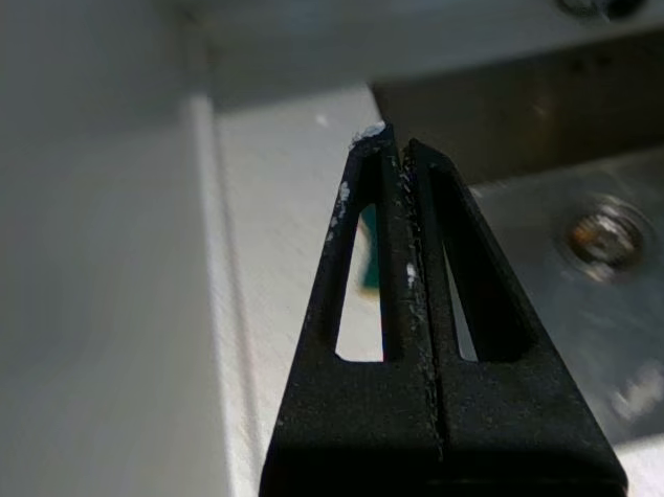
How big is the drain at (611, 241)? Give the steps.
Actual size ≈ 8.8 cm
Edges: (582, 213), (635, 265)
Size in the image = sqrt((635 - 582)^2 + (265 - 213)^2) = 74 px
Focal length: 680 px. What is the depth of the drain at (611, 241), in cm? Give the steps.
Depth = focal length * actual size / size in the image = 680 * 8.8 / 74 = 80.9 cm
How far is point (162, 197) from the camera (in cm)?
42.1
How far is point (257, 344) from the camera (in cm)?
50.7
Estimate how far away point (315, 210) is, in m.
0.582
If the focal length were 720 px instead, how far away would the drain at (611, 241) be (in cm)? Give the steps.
Depth = focal length * actual size / size in the image = 720 * 8.8 / 74 = 85.6 cm
